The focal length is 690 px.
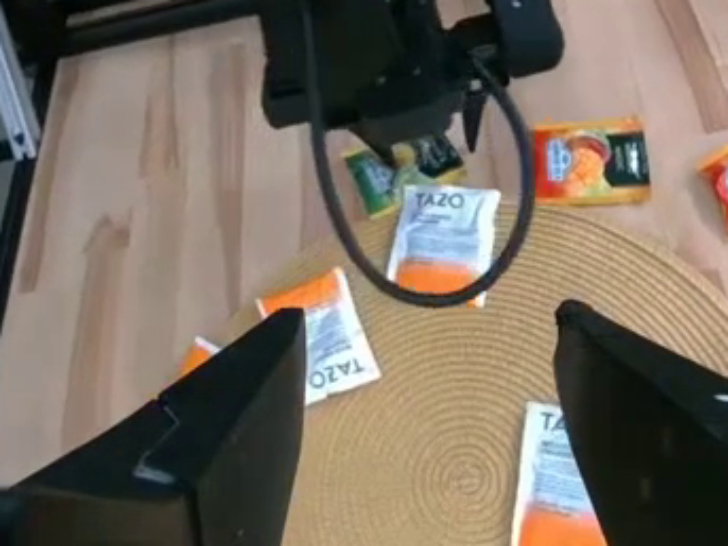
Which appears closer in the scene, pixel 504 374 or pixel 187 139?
pixel 504 374

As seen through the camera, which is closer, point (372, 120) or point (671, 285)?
point (372, 120)

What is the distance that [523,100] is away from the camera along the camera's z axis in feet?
1.616

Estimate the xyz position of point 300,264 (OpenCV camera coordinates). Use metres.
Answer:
(-0.043, -0.007, 0.477)

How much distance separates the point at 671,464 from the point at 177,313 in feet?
1.448

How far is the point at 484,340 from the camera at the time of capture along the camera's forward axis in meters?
0.425

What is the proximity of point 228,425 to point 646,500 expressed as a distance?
4.8 centimetres

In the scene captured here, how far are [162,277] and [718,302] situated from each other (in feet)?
1.202

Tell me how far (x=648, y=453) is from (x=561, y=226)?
1.248 ft

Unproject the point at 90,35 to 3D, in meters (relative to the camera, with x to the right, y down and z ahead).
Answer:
(-0.247, -0.214, 0.613)

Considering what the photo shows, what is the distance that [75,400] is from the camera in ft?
1.556

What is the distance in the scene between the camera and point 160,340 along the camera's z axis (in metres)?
0.479

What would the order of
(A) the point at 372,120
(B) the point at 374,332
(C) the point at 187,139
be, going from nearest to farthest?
(A) the point at 372,120
(B) the point at 374,332
(C) the point at 187,139

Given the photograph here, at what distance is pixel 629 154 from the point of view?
454 mm

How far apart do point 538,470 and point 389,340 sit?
0.117 metres

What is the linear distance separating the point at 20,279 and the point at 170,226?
12.4 cm

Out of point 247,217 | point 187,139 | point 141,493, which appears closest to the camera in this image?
point 141,493

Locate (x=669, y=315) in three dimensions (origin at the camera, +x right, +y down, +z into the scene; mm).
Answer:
(180, 25, 406)

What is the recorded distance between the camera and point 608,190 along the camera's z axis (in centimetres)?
44.7

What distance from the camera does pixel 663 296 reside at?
1.350 ft

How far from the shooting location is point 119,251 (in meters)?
0.519

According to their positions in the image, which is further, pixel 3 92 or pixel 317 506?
pixel 3 92

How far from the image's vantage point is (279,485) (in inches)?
3.58
